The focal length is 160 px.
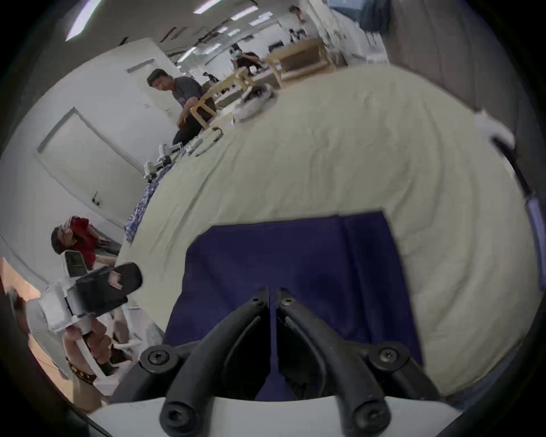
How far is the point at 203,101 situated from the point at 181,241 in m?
1.48

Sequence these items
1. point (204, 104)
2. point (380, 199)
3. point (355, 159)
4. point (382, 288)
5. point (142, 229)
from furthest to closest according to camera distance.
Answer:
point (204, 104) → point (142, 229) → point (355, 159) → point (380, 199) → point (382, 288)

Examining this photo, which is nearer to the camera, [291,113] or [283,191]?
[283,191]

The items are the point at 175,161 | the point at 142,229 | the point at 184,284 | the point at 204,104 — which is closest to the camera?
the point at 184,284

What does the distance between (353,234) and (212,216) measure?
29.6cm

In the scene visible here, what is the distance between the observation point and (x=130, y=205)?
1.66 meters

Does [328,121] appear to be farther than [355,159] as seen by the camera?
Yes

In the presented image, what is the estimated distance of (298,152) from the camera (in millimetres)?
319

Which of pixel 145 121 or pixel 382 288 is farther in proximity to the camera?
pixel 145 121

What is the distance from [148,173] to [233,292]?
1354 millimetres

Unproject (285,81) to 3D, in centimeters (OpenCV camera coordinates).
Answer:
(10.9, -124.8, 111.9)

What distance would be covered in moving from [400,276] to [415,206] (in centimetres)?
9.2

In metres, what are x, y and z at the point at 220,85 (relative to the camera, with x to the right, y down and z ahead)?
(-0.510, -1.296, 1.163)

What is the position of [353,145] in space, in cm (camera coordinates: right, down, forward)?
(15.0, -13.7, 25.6)

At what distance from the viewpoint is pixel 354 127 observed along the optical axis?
0.915ft

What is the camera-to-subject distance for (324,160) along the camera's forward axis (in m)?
0.27

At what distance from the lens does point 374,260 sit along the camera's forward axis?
159 millimetres

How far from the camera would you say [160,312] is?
29.2 cm

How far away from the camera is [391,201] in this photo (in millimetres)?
177

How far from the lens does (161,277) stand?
1.167ft

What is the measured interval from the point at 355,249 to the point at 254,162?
307 mm

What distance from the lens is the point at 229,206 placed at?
34.2 centimetres

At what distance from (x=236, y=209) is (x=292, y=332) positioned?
0.28 metres
